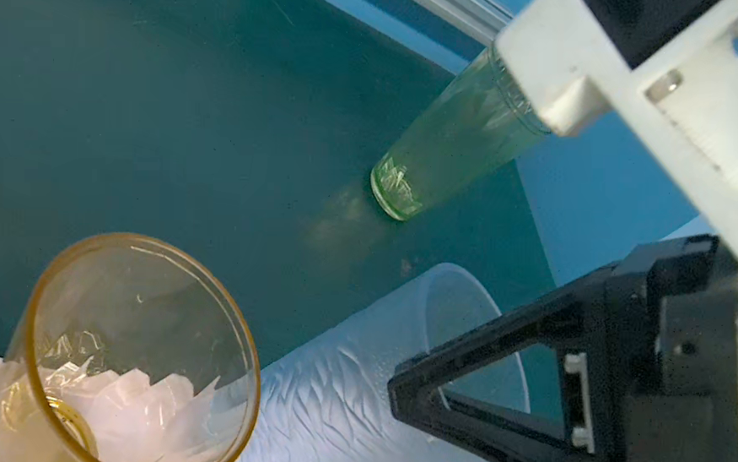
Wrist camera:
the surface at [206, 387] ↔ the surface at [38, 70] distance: 10 inches
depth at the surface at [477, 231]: 28 inches
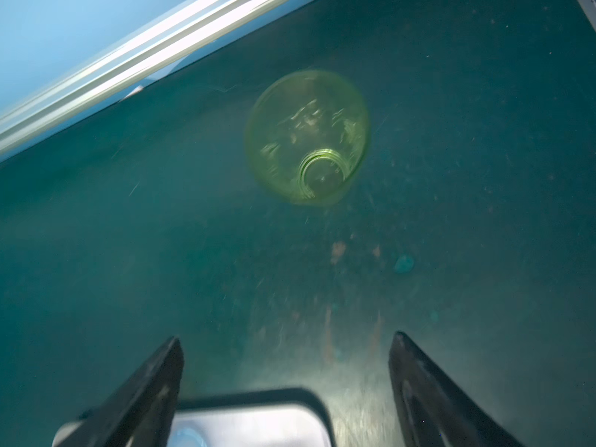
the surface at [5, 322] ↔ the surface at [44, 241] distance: 6 inches
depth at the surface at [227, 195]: 13 inches
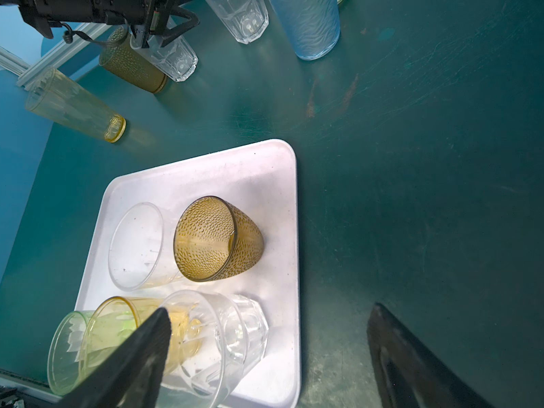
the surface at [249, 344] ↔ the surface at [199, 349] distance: 3 inches
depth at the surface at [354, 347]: 8 inches
